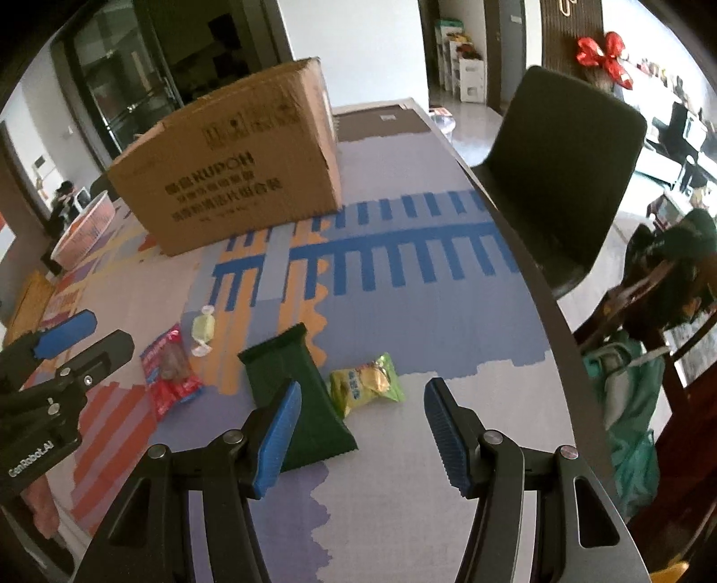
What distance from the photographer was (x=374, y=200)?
0.268 m

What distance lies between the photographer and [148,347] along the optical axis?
0.194 meters

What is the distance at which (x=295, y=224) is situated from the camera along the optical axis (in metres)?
0.266

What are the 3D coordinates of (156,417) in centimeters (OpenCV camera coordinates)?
(-16.1, 8.5, 15.9)

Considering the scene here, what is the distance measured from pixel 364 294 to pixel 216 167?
17.4 centimetres

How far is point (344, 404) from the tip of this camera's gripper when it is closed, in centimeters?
3.2

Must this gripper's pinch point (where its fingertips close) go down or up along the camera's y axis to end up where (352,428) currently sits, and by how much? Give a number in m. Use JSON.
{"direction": "down", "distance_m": 0.034}

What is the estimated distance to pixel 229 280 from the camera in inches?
9.40

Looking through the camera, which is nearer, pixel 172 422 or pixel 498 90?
pixel 172 422

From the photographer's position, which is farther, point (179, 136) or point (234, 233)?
point (234, 233)

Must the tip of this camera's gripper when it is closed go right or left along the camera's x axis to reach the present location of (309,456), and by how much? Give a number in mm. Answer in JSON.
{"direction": "left", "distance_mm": 31}

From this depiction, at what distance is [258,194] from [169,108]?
5.404 feet

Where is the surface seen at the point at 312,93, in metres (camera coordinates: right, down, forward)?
(-0.040, -0.174, 0.170)

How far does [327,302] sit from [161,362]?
149mm

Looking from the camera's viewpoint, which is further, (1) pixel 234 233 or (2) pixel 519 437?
(1) pixel 234 233

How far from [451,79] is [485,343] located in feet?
12.803

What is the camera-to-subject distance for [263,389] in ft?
0.535

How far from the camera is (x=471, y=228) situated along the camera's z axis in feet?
0.740

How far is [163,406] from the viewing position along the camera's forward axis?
16.3 cm

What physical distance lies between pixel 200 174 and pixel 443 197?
236mm

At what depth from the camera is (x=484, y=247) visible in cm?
21.1

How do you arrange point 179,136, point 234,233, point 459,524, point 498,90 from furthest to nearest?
point 498,90 → point 234,233 → point 179,136 → point 459,524

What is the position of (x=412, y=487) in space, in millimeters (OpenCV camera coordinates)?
(27, 98, 128)

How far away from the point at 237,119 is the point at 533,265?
263 mm

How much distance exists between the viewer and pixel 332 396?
163mm

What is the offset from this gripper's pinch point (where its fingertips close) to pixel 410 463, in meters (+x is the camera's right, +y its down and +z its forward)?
(0.026, 0.050, 0.007)

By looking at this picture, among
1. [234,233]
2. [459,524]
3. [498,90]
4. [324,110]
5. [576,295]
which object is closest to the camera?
[459,524]
